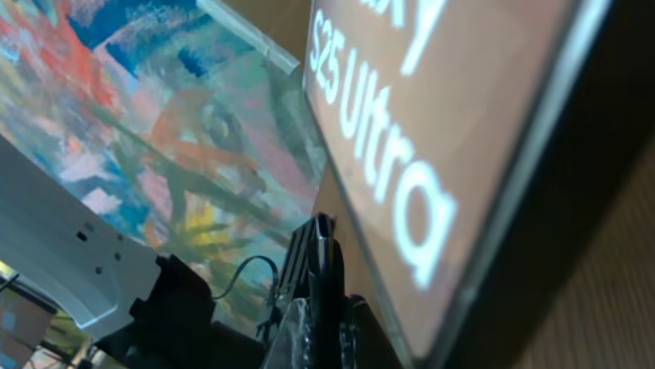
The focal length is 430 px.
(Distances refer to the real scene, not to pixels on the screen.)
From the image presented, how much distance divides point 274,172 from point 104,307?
2.464 feet

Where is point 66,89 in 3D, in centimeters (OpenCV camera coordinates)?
(-62.4, -22.6, 98.7)

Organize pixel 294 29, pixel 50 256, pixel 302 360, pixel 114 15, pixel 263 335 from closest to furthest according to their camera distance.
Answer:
pixel 302 360 → pixel 50 256 → pixel 263 335 → pixel 294 29 → pixel 114 15

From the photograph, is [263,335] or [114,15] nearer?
[263,335]

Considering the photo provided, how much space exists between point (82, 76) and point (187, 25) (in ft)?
1.075

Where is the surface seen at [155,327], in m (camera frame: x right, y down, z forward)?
(-0.136, 0.113, 0.333)

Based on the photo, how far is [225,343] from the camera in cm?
37.0

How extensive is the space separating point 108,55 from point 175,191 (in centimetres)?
40.6

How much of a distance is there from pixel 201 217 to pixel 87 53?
0.527 metres

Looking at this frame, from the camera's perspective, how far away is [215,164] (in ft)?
3.504

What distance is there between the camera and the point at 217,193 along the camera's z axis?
1.147 metres

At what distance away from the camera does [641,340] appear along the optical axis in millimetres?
194

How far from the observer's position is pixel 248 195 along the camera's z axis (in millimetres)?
1124

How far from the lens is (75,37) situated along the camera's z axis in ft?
2.894

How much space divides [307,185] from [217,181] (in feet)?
0.816

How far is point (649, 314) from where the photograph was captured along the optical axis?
7.77 inches

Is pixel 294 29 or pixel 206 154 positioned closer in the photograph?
pixel 294 29

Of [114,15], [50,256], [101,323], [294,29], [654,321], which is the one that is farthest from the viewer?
[114,15]

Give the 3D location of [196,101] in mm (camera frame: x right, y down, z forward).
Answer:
(-294, -185, 939)

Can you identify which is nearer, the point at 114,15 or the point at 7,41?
the point at 114,15

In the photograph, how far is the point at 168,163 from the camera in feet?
3.606

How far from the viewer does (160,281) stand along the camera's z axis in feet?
1.130

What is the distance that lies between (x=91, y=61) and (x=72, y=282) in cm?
79.1
